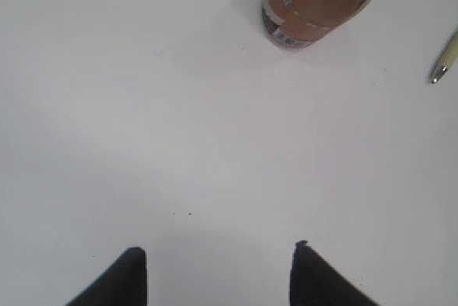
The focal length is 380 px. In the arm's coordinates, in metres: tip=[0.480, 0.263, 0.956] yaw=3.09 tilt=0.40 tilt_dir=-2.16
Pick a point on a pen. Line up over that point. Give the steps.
Pen: at (452, 50)
Going straight down, the gripper lands at: (167, 207)
Gap right in the picture ≈ 0.254 m
Gap up in the picture ≈ 0.136 m
Picture right, in the arm's axes = (cos(yaw), sin(yaw)) = (cos(3.09), sin(3.09)) = (-0.999, 0.052)
Picture up, in the arm's axes = (-sin(yaw), cos(yaw)) = (-0.052, -0.999)
Move = gap right × picture right + gap up × picture up = 0.254 × (-0.999, 0.052) + 0.136 × (-0.052, -0.999) = (-0.261, -0.123) m
Goal = tip + move = (0.480, 0.263) + (-0.261, -0.123) = (0.219, 0.140) m
Length of the move = √((-0.261)² + (-0.123)²) = 0.289 m
Lined up before moving (within 0.02 m)? 0.289 ≥ 0.02, so no
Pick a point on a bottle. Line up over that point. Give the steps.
Bottle: at (295, 23)
Going straight down, the gripper lands at: (167, 207)
Gap right in the picture ≈ 0.085 m
Gap up in the picture ≈ 0.133 m
Picture right, in the arm's axes = (cos(yaw), sin(yaw)) = (cos(3.09), sin(3.09)) = (-0.999, 0.052)
Picture up, in the arm's axes = (-sin(yaw), cos(yaw)) = (-0.052, -0.999)
Move = gap right × picture right + gap up × picture up = 0.085 × (-0.999, 0.052) + 0.133 × (-0.052, -0.999) = (-0.092, -0.128) m
Goal = tip + move = (0.480, 0.263) + (-0.092, -0.128) = (0.388, 0.135) m
Length of the move = √((-0.092)² + (-0.128)²) = 0.158 m
Lined up before moving (within 0.02 m)? 0.158 ≥ 0.02, so no
